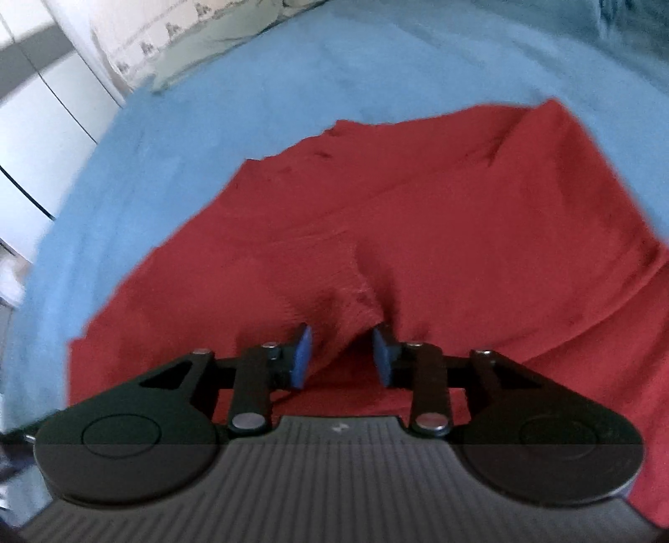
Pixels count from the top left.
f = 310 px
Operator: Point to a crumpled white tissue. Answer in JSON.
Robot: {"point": null}
